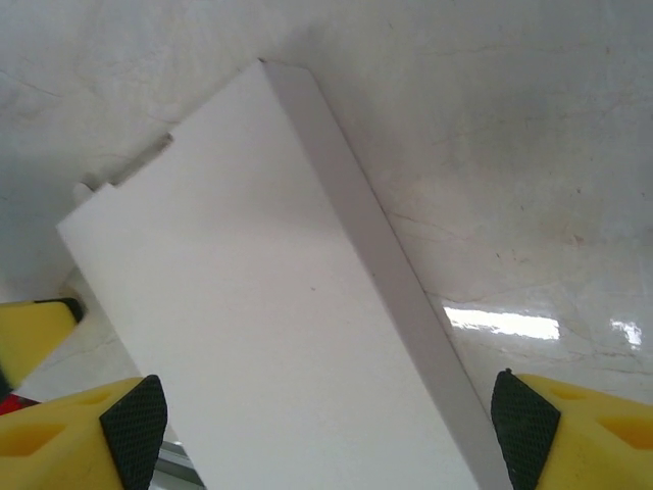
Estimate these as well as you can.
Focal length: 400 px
(1) How much distance lies between the surface at (x=167, y=215) and the surface at (x=319, y=297), point to point in mm? Leave out the unit.
Solution: 69
(2) How far is the surface at (x=167, y=215) from me, looking through this camera in mm? Leave out the unit.
Solution: 158
(3) How far away from the viewer does the surface at (x=319, y=297) sit in mm? Leave out the unit.
Solution: 141
(4) What distance separates the surface at (x=616, y=132) from the camera in mm? Leave out the unit.
Solution: 118
